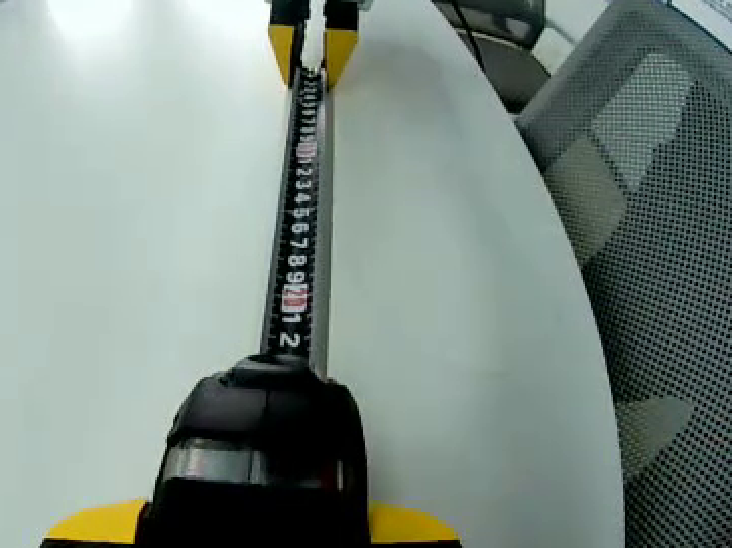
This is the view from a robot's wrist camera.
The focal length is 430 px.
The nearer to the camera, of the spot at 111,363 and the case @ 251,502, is the case @ 251,502.
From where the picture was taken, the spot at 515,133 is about 12.8 inches away.
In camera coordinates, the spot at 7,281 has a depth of 6.8 inches.
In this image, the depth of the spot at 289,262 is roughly 7.8 inches.
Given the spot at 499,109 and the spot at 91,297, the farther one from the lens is the spot at 499,109.
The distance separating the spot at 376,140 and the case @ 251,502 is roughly 10.2 inches.
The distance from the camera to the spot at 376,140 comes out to 11.4 inches.
